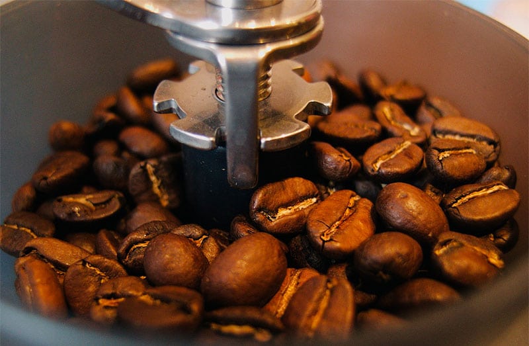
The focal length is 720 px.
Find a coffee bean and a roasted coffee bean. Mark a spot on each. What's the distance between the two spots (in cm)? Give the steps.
Coffee bean: at (163, 310), depth ≈ 9.2 cm
Roasted coffee bean: at (418, 296), depth ≈ 9.7 cm
Gap across the image ≈ 3.4 cm
Depth gap = 9.7 − 9.2 = 0.5 cm
Straight-line distance = √(gap across the image² + depth gap²) = √(3.4² + 0.5²) = 3.4 cm
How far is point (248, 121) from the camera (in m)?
0.104
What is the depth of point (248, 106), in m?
0.102
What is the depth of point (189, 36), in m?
0.105
